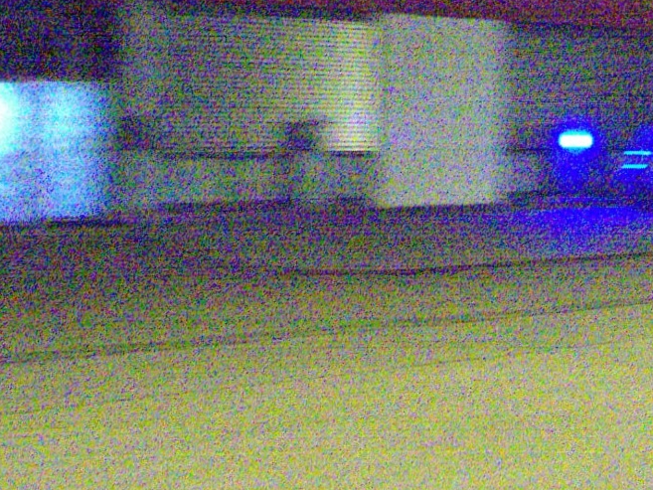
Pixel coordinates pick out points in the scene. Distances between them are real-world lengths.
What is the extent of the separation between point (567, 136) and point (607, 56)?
2057 millimetres

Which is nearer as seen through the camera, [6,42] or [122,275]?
[122,275]

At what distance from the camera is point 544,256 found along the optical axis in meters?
10.4

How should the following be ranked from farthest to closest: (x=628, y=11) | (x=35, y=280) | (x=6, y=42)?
(x=6, y=42), (x=628, y=11), (x=35, y=280)

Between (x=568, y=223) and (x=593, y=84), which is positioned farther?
(x=593, y=84)

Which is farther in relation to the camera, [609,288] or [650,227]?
[650,227]

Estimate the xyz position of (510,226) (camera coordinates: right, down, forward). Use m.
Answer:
(2.45, -0.22, 12.89)

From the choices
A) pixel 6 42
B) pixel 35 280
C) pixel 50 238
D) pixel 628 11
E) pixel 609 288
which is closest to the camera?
pixel 609 288

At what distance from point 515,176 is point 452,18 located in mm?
2983

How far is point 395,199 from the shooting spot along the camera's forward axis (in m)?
14.9

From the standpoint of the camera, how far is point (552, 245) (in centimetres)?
1109

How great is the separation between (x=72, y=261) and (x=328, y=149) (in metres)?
6.06

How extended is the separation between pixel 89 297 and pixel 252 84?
6.99m

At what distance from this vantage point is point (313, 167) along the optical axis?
15.0 m

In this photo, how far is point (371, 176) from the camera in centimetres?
1570

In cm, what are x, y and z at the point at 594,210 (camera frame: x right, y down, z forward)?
(410, -49, 1462)

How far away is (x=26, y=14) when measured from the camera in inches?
978

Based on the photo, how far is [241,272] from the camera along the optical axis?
9.68 metres

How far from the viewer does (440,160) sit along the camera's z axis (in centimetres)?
1608

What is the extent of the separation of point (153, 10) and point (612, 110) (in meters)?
8.40

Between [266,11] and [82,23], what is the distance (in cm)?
455

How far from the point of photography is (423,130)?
15.9 m

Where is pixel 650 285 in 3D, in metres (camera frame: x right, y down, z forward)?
(2.92, 0.37, 8.62)
